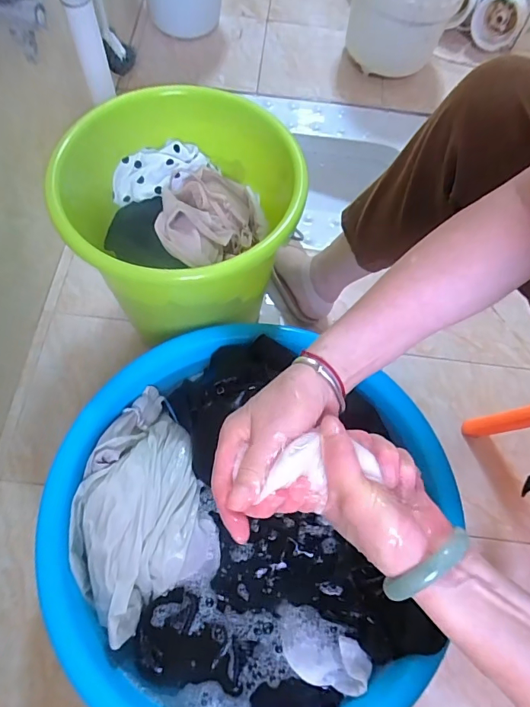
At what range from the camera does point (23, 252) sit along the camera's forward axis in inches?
28.69

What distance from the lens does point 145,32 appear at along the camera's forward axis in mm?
1090

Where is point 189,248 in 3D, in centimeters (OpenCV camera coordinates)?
(-9.7, -13.0, 57.1)

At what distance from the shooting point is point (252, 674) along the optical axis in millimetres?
479

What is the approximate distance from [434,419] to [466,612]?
1.767 ft

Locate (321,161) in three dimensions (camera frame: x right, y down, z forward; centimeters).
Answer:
(13.5, -46.0, 110.5)

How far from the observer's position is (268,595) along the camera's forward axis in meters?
0.517

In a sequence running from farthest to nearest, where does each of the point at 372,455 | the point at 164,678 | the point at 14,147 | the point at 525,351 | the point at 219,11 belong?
1. the point at 219,11
2. the point at 525,351
3. the point at 14,147
4. the point at 164,678
5. the point at 372,455

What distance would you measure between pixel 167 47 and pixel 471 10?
29.93 inches

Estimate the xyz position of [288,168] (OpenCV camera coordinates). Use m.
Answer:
(0.036, -0.285, 0.711)

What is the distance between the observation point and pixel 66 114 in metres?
0.779

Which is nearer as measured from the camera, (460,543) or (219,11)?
(460,543)

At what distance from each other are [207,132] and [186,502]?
52.2cm

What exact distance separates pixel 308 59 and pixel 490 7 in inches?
17.52

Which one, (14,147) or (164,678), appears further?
(14,147)

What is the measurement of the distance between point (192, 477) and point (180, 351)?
0.561ft

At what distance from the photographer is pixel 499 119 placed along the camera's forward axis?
42.2 centimetres

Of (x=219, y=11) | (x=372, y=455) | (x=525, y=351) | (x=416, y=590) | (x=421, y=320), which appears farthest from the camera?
(x=219, y=11)

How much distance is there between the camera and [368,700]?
470mm

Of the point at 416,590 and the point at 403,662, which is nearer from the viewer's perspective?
the point at 416,590

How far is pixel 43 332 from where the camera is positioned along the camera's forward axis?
2.625ft

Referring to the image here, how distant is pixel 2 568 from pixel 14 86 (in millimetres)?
695

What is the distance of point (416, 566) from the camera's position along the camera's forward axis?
0.906 ft
